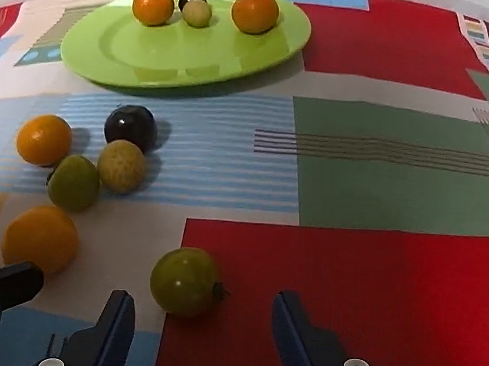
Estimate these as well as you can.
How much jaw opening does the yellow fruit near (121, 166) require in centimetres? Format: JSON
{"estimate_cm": 2.6}
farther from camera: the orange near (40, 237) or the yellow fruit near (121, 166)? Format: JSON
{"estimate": "yellow fruit"}
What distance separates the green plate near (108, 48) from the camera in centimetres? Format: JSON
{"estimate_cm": 29.1}
